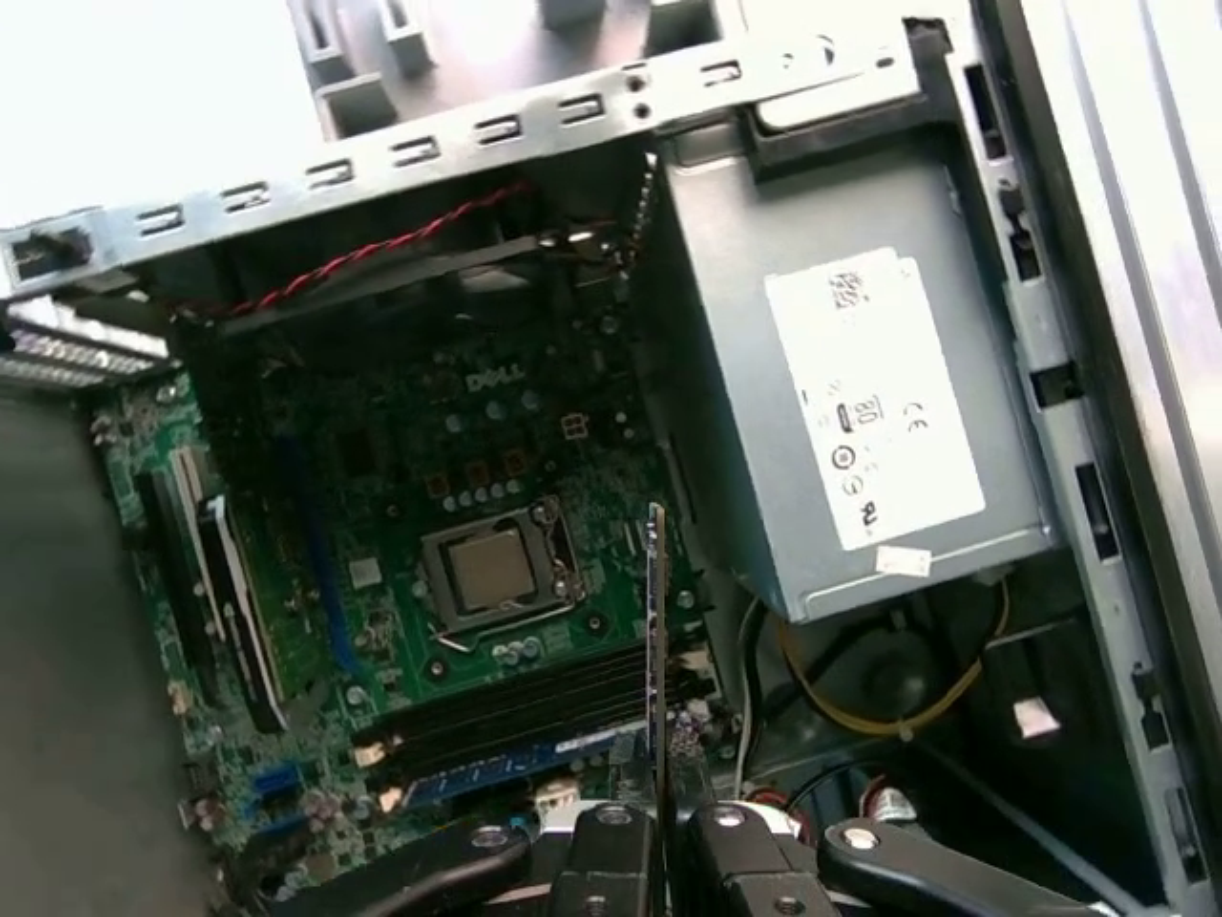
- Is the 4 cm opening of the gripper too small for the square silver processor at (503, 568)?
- Yes
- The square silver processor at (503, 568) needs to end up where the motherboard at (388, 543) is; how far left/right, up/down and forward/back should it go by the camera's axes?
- 5.3 cm left, 1.1 cm up, 0.3 cm forward
